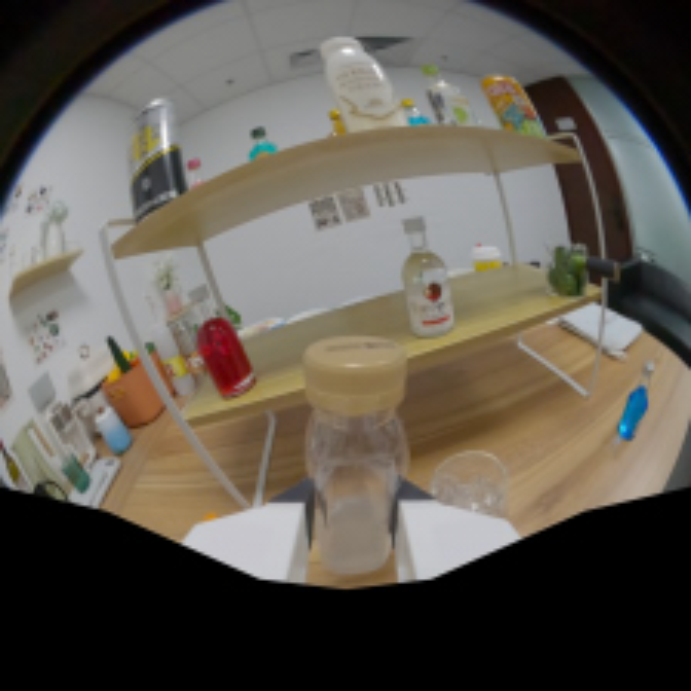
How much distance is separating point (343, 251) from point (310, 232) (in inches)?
11.35

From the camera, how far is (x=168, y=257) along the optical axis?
1.135 meters

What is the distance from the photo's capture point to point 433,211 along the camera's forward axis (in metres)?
1.834

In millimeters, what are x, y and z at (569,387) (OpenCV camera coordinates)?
(335, 60, 295)

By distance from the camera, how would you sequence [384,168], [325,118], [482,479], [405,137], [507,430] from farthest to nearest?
1. [325,118]
2. [507,430]
3. [384,168]
4. [482,479]
5. [405,137]

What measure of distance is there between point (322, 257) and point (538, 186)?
2.280 m

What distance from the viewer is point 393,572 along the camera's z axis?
17.4 centimetres

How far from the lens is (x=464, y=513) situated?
75mm

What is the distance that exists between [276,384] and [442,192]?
2162mm

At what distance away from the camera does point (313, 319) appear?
1.208 feet

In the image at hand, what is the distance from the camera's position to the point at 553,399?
0.291 meters

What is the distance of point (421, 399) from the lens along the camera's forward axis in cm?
39.9

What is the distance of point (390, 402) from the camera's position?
0.083 meters

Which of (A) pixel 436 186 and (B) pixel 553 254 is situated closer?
(B) pixel 553 254

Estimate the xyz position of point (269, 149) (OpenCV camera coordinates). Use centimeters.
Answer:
(-8.6, -22.4, 23.4)

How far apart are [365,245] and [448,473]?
192.0 cm

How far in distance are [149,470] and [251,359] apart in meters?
0.371

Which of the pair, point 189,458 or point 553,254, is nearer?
point 553,254

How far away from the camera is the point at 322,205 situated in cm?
176.6

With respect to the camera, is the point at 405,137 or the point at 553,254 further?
the point at 553,254

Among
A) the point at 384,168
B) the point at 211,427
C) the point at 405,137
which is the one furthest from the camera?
the point at 211,427

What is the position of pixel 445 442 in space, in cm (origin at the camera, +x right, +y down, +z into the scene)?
(12.5, 11.9, 30.6)

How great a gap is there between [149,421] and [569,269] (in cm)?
87.8
